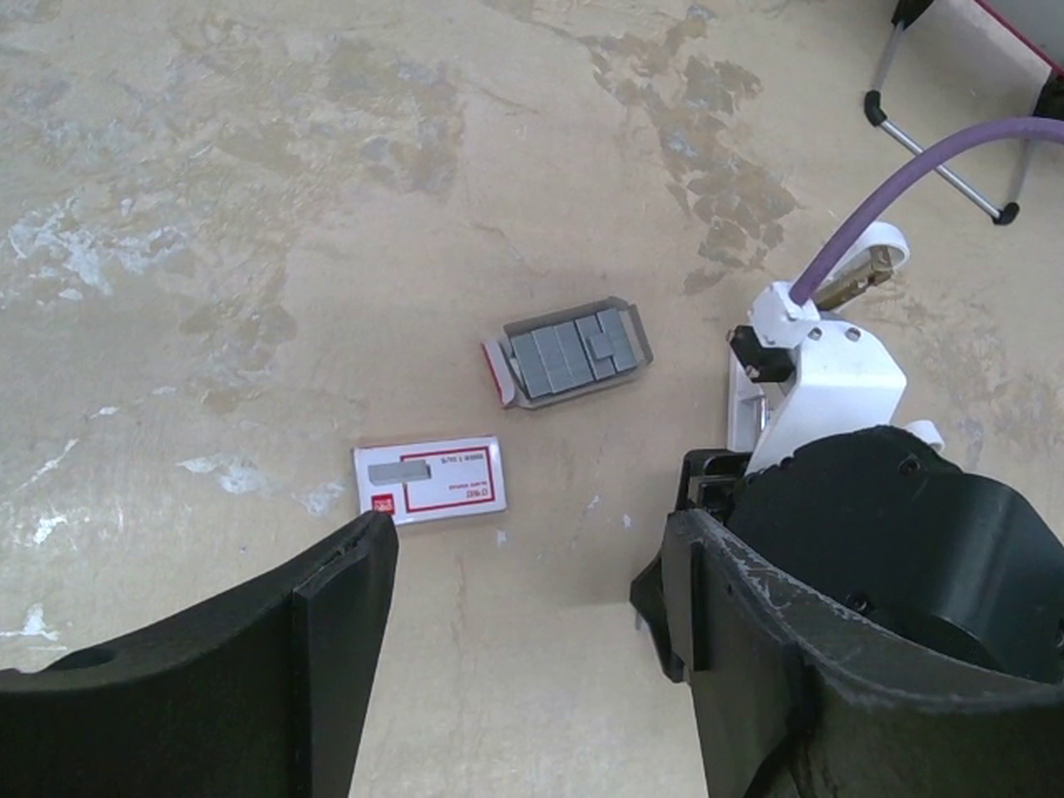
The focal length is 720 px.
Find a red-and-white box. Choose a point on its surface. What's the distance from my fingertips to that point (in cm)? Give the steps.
Where the fingertips would meet: at (538, 527), depth ≈ 14.8 cm
Red-and-white box: at (431, 481), depth ≈ 33.3 cm
Forward = object depth - fingertip depth = 33.3 - 14.8 = 18.5 cm
Right of the fingertips ≈ -6.0 cm
Down from the fingertips ≈ 1.0 cm
Total distance = sqrt(forward^2 + right^2 + down^2) = sqrt(18.5^2 + (-6.0)^2 + 1.0^2) = 19.5 cm
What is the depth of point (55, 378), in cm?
29.5
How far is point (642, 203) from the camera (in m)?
0.426
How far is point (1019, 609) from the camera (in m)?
0.150
